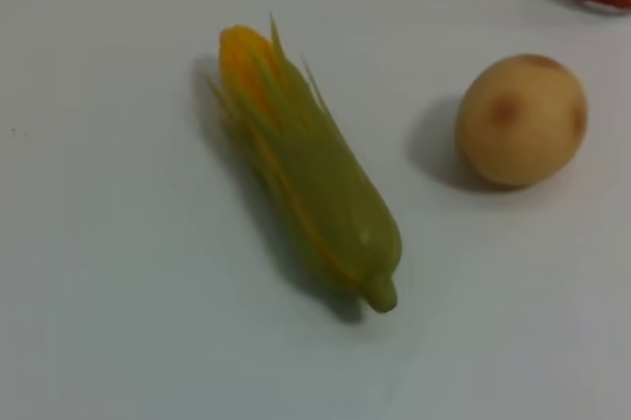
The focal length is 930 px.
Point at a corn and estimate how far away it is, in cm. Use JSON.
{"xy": [310, 173], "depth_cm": 43.8}
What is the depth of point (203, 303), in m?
0.437
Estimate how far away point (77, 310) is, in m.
0.435
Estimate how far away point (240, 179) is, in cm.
49.0
